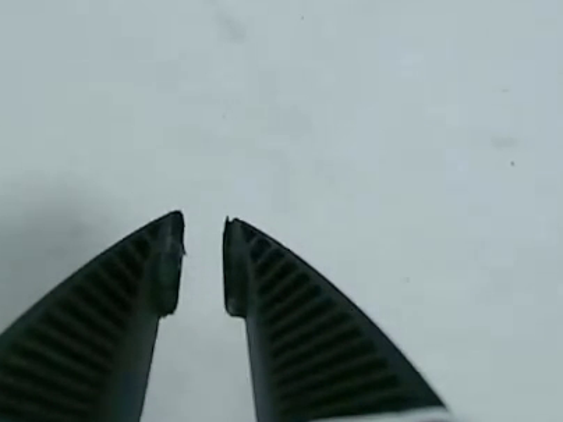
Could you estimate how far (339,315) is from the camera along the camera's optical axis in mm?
105

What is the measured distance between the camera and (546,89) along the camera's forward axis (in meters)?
0.203

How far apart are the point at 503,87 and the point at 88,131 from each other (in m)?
0.129

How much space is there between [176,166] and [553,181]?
0.390 feet

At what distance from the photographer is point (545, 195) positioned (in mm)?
205

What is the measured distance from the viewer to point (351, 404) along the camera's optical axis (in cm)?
8.8

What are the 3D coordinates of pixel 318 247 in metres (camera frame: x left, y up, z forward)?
(-0.011, -0.011, 0.196)

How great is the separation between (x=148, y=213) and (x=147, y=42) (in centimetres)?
5.2

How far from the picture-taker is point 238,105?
18.9cm

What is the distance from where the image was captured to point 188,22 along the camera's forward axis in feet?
0.608

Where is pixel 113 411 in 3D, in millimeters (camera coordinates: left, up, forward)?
(24, -29, 91)

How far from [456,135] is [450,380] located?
0.076m

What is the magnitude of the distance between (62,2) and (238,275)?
0.109 m

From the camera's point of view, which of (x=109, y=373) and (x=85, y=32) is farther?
(x=85, y=32)

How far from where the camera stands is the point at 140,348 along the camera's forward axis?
0.349ft

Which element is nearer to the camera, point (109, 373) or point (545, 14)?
point (109, 373)

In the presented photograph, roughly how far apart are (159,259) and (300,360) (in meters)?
0.037

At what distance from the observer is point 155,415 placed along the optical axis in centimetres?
19.1

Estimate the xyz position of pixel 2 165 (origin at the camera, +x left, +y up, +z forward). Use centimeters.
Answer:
(8.2, 1.3, 18.0)

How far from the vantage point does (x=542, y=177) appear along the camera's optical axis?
0.205 m

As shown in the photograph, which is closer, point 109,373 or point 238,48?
point 109,373
